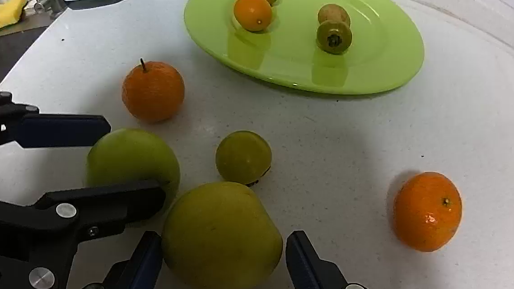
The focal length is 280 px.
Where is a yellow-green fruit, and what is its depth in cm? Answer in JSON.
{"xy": [221, 241], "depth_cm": 9.7}
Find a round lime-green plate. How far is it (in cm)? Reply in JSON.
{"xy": [384, 55], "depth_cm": 19.2}
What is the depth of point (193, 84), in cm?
20.0
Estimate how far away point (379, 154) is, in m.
0.160
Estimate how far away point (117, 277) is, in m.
0.085
